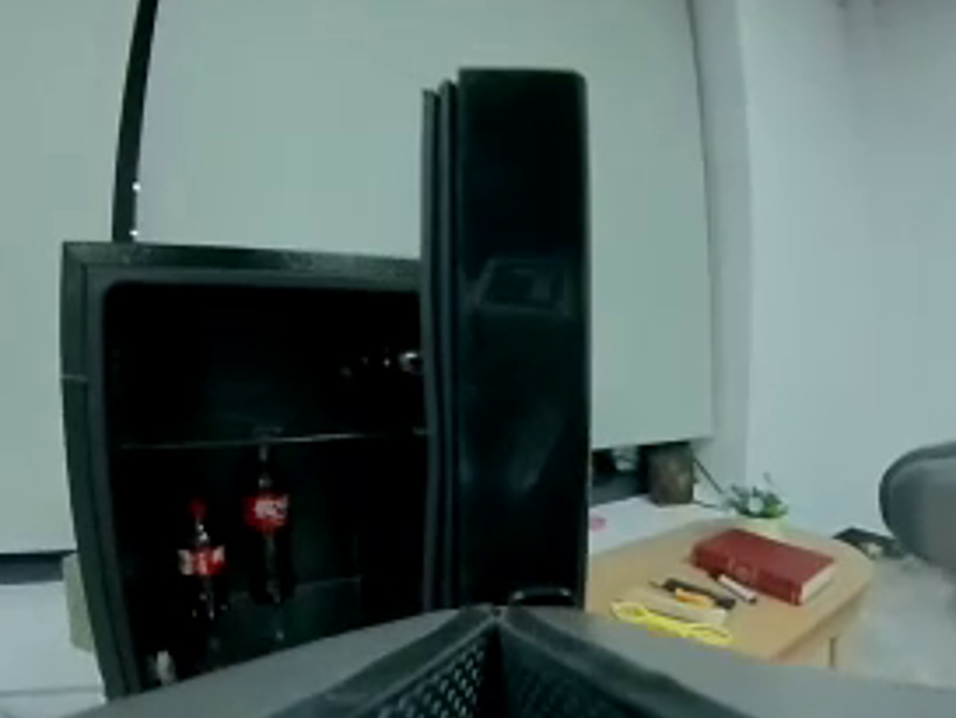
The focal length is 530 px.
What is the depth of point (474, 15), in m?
1.310
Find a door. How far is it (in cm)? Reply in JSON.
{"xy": [509, 334], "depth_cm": 13.3}
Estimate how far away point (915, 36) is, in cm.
174.6
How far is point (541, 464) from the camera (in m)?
0.133
